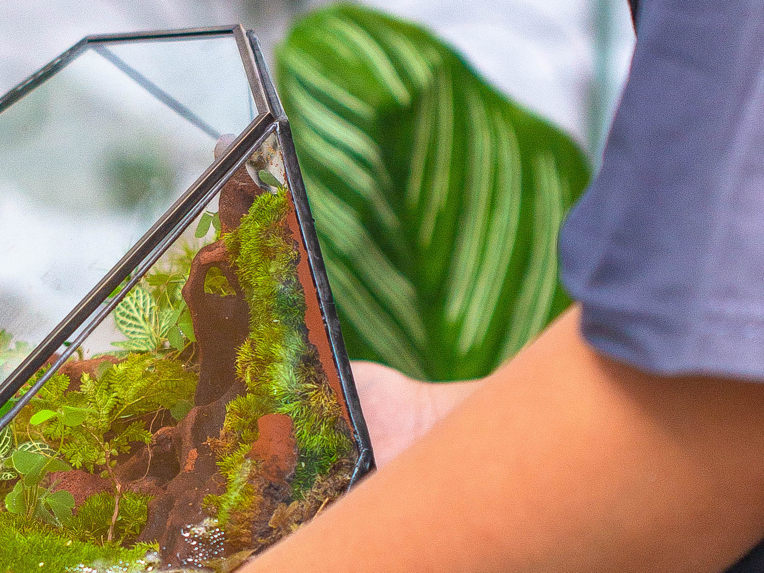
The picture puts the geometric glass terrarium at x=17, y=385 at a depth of 77.0 centimeters.
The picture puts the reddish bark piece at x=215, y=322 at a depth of 77.7 centimeters.
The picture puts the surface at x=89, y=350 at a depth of 77.1 centimeters.
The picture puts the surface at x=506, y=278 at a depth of 102.3 centimeters.
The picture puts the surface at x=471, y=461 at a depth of 68.8 centimeters.
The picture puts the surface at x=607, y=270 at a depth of 66.0 centimeters.
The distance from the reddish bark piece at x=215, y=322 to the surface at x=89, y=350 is 3.7 centimeters.
